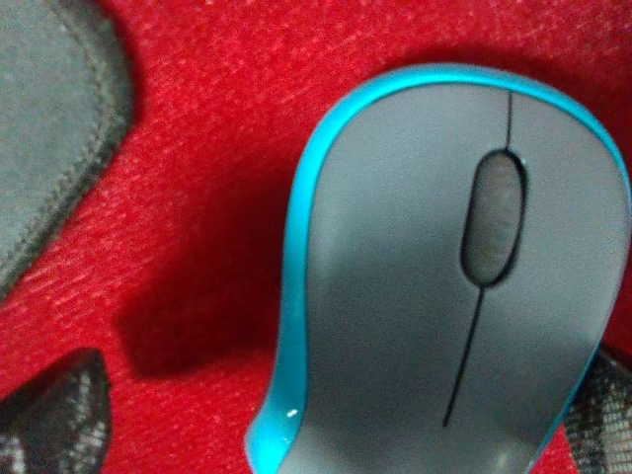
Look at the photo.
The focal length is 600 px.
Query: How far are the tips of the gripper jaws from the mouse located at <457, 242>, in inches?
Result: Approx. 1.7 in
